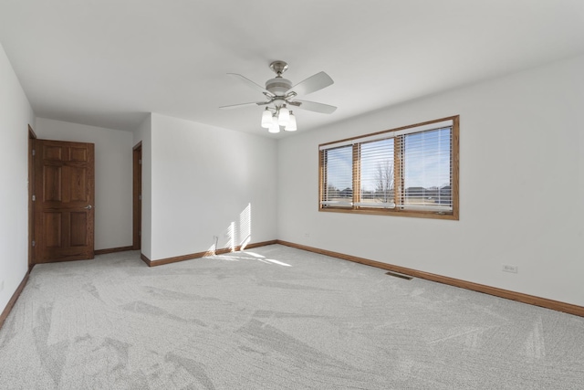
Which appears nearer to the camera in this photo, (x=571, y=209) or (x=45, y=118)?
(x=571, y=209)

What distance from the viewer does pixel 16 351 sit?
6.44 feet

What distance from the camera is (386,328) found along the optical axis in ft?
7.67

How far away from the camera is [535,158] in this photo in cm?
282

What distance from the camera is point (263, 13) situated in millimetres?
1954

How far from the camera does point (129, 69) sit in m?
2.80

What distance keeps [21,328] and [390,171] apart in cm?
452

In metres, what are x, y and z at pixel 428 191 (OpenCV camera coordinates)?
(1.88, -0.05, 3.72)

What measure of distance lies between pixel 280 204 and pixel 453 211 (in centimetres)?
355

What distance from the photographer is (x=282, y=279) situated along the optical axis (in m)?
3.65

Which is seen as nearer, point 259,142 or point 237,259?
point 237,259

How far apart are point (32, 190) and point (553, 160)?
22.4ft

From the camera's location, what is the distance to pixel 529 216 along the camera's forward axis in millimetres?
2854

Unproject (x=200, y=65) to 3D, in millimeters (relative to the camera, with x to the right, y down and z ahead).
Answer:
(-916, -1295, 2699)

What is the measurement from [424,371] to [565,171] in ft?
8.00

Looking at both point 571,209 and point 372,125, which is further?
point 372,125

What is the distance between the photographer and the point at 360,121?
450 cm

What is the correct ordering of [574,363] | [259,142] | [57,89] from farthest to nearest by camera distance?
[259,142], [57,89], [574,363]

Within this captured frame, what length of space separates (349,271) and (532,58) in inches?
125

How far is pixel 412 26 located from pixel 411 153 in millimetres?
2084

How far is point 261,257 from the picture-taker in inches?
192

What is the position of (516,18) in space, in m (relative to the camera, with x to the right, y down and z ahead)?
(1.68, -1.32, 2.02)

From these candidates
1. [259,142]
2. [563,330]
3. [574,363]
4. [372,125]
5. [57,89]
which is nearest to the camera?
[574,363]
